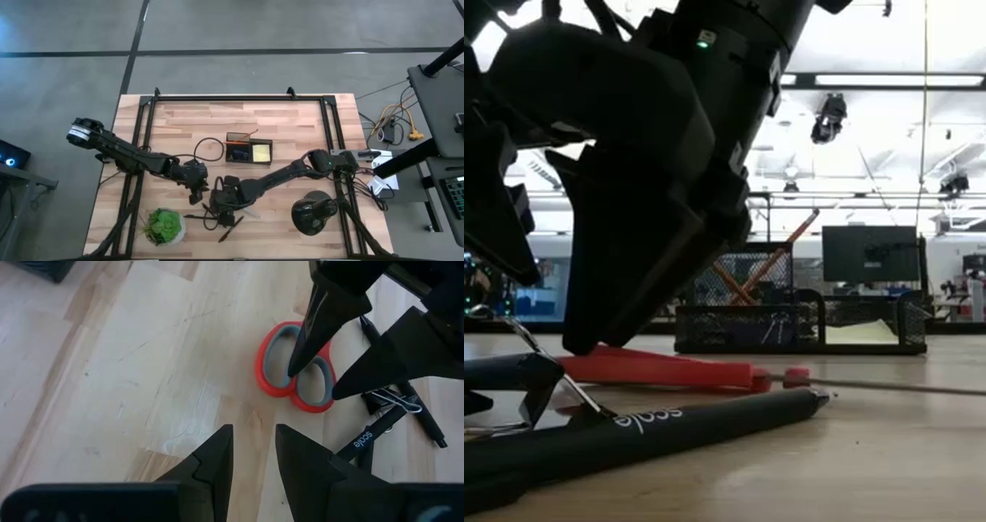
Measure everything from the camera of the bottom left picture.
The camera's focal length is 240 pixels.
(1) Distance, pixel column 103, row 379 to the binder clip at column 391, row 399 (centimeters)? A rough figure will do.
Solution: approximately 22 cm
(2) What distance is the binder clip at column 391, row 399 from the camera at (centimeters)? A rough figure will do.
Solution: approximately 20 cm
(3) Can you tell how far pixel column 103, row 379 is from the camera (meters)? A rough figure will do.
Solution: approximately 0.15 m
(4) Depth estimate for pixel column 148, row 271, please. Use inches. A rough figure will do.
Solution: approximately 7 in
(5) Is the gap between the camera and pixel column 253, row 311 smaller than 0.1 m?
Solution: no
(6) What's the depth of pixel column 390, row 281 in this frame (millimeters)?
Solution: approximately 261 mm
